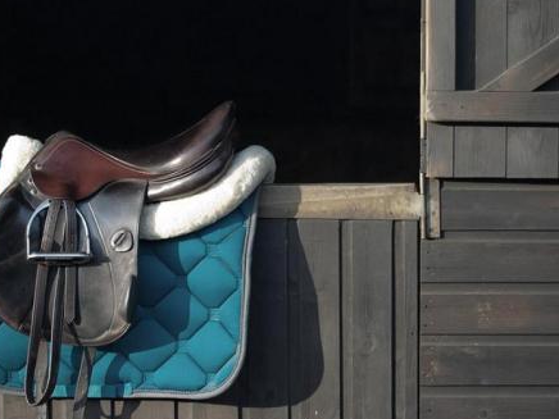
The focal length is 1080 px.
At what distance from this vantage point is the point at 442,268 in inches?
109

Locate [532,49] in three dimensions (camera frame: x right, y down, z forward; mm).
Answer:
(643, -408, 2677)

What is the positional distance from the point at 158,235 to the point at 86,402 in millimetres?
476

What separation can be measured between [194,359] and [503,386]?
2.61 ft

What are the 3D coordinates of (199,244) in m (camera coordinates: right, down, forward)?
(-0.20, 0.09, 2.76)

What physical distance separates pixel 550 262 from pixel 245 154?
2.73ft

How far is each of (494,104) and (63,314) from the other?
1.17 metres

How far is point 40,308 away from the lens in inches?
105

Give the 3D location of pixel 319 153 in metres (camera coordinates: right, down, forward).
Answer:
(0.21, -0.29, 5.50)

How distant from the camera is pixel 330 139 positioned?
5.50 m

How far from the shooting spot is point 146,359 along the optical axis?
2786 mm

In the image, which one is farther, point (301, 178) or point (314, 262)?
point (301, 178)

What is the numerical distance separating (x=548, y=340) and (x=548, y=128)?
1.81 feet

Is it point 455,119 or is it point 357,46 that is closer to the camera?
point 455,119

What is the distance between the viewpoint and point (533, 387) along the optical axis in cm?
275

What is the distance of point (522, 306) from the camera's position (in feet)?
9.01

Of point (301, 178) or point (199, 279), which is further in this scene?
point (301, 178)

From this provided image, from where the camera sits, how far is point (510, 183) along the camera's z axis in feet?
8.95

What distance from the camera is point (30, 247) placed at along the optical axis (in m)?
2.66

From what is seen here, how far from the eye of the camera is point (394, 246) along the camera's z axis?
9.13 ft

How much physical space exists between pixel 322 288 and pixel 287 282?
0.30ft
